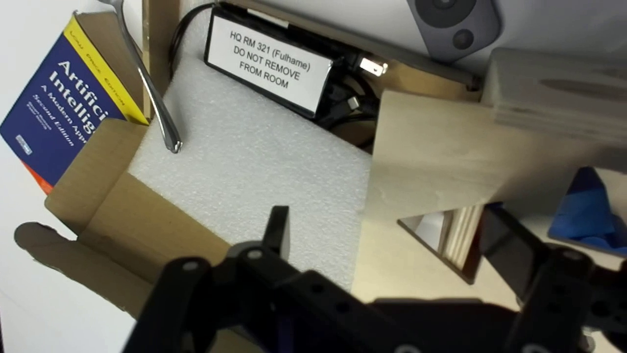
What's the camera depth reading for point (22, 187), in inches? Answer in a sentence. The distance between the lens and point (22, 187) is 20.5 inches.
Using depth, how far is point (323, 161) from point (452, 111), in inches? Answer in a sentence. The 3D distance between point (323, 161) and point (452, 111) comes to 5.2 inches.
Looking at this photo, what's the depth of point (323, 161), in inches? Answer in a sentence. The z-distance from the camera to point (323, 161) is 10.7 inches.
